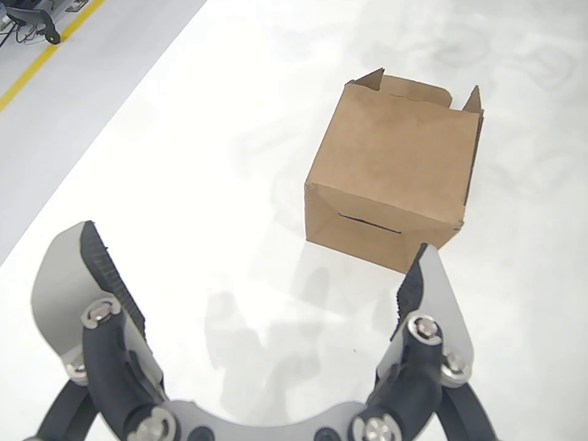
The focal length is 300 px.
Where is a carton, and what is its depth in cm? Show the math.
Pixel: (391, 173)
Opposite edges: (315, 155), (469, 185)
Size in pixels = √((469 − 315)² + (185 − 155)²) = 157 px
Physical size ≈ 8.0 cm
Depth = focal length × physical size ÷ size in pixels = 300 × 8.0 ÷ 157 = 15.3 cm
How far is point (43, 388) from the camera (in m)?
0.201
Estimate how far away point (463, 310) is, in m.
0.199
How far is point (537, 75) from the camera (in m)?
0.275
